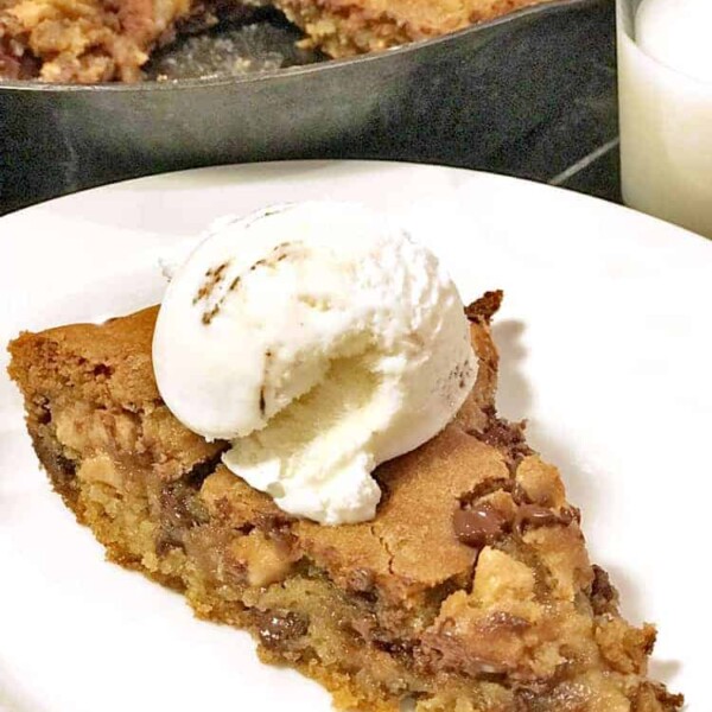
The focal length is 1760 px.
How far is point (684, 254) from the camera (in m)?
0.342
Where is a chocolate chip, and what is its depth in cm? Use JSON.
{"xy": [478, 525], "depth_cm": 27.6}
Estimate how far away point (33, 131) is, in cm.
36.9
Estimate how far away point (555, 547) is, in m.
0.276
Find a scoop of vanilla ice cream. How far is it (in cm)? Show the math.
Position in the image: (312, 351)
Edges: (184, 264), (433, 434)
Apparent span = sqrt((433 - 184)^2 + (434 - 264)^2) = 301 px
Real span ≈ 4.9 cm
Distance = focal length * real span / apparent span = 1760 * 4.9 / 301 = 28.7 cm
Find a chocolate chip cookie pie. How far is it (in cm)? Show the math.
Position in the image: (351, 587)
Edges: (10, 369), (679, 697)
Apparent span = sqrt((679 - 10)^2 + (697 - 369)^2) = 745 px
Real span ≈ 12.0 cm
Distance = focal length * real span / apparent span = 1760 * 12.0 / 745 = 28.3 cm
